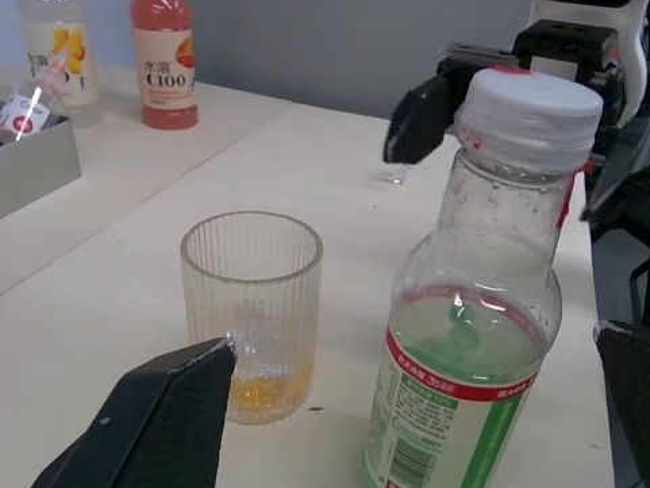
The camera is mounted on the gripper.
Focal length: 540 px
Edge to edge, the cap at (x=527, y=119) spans 3.8 cm.
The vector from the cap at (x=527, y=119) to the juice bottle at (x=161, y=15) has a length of 54.1 cm.
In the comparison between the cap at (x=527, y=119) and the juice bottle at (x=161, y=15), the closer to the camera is the cap.
